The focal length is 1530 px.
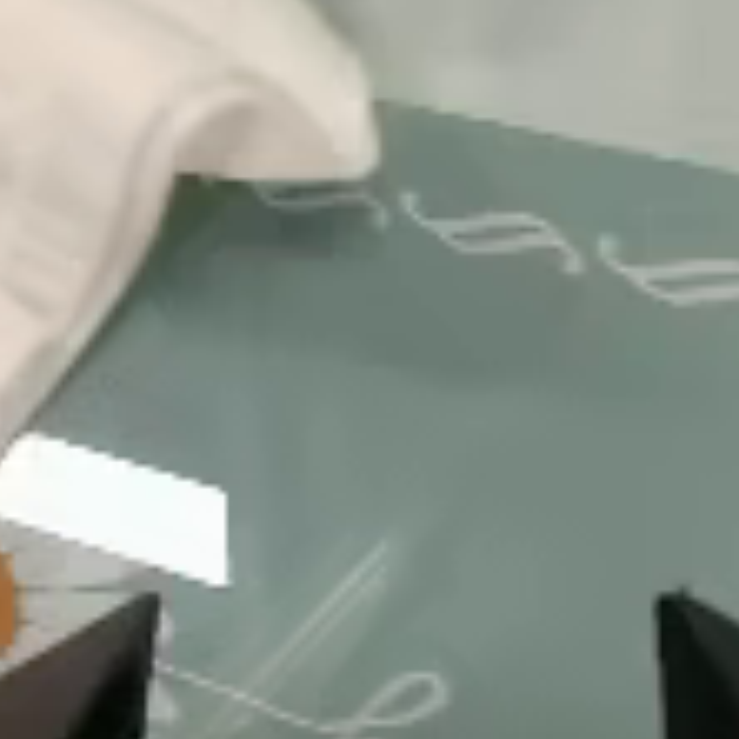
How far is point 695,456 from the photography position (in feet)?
0.850

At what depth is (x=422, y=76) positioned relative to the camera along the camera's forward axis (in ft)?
0.845

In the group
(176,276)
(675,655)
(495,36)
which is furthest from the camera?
(176,276)

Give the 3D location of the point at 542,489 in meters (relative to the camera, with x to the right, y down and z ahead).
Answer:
(0.031, 0.022, 0.275)

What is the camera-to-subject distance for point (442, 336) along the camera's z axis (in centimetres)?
27.3

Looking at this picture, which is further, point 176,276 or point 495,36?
point 176,276

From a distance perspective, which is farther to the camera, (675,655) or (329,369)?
(329,369)

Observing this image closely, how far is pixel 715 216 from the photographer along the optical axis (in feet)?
0.799

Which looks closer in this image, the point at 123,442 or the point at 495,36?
the point at 495,36

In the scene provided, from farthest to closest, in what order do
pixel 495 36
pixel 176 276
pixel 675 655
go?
pixel 176 276 → pixel 495 36 → pixel 675 655

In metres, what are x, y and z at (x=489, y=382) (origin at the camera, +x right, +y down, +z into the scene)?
(0.021, 0.002, 0.272)

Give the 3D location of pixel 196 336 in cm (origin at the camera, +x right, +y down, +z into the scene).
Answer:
(-3.4, -0.6, 29.7)

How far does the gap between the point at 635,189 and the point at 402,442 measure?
68mm

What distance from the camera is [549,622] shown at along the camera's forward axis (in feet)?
0.930

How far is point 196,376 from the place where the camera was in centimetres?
30.0

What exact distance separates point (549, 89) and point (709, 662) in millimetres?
110

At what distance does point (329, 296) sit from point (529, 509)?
5.3 cm

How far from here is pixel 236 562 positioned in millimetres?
312

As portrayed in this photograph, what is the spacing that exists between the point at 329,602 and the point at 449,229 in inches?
3.32

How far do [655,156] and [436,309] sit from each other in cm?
5.0

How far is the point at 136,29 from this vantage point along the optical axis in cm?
26.3

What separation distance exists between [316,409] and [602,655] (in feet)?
0.230

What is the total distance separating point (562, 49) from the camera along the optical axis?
0.805ft
